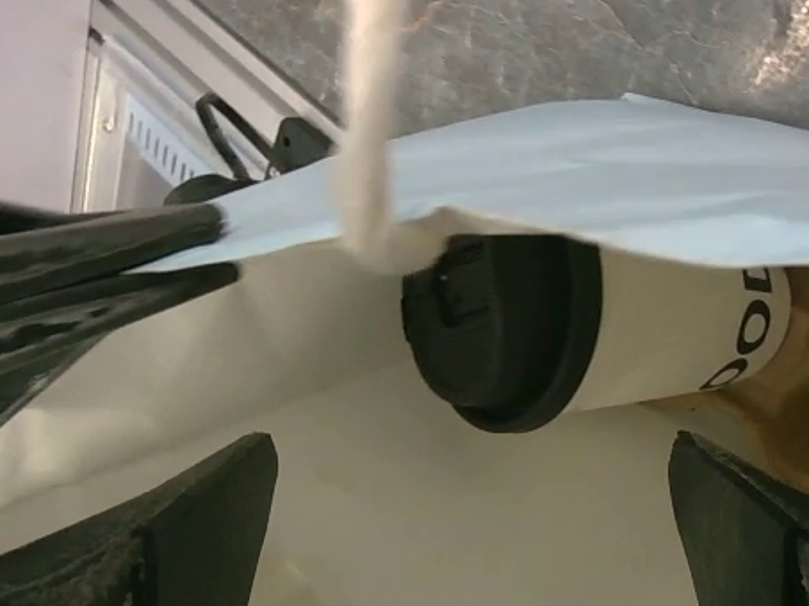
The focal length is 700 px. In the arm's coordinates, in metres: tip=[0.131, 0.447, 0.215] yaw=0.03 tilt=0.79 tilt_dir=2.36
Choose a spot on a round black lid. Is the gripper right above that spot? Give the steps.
Round black lid: at (503, 314)
Going straight down, the gripper lands at: (591, 371)
Error right in the image ≈ -0.022 m
Error up in the image ≈ 0.016 m
Image right, in the arm's axes = (cos(yaw), sin(yaw)) = (cos(0.03), sin(0.03)) = (1.000, 0.030)
Image up, in the arm's axes = (-sin(yaw), cos(yaw)) = (-0.030, 1.000)
Move = error right × image right + error up × image up = -0.022 × (1.000, 0.030) + 0.016 × (-0.030, 1.000) = (-0.022, 0.015) m
Target = tip + move = (0.131, 0.447) + (-0.022, 0.015) = (0.109, 0.462) m
Length of the move = √((-0.022)² + 0.015²) = 0.027 m
Lined up (within 0.02 m)? 0.027 ≥ 0.02, so no
